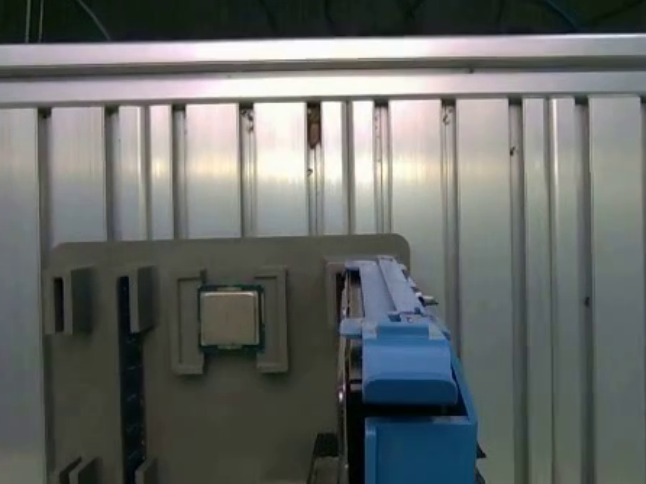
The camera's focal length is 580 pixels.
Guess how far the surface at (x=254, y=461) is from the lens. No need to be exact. 337 mm
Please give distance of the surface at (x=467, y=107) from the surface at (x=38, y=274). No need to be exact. 274 mm
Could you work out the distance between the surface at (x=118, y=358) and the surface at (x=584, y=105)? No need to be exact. 306 mm
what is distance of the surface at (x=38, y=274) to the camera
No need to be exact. 350 mm
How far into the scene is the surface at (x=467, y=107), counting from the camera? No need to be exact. 338 mm
